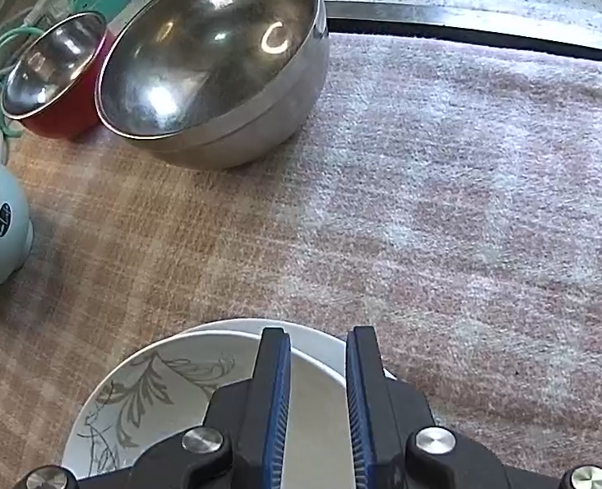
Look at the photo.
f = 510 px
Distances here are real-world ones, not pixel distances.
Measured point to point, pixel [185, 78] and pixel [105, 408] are 8 in apart.
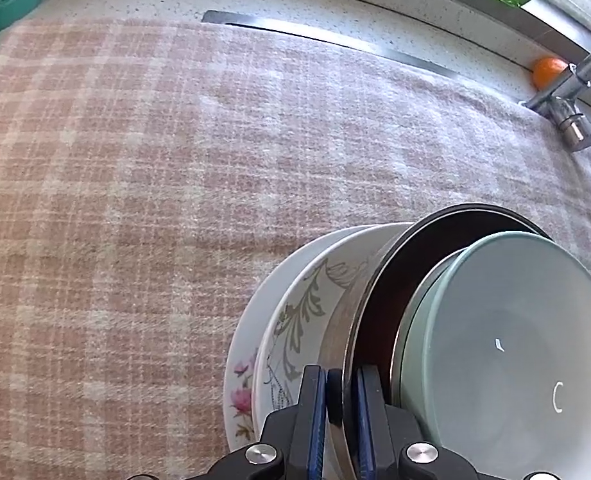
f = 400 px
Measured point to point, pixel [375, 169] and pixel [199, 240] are 5 in apart.
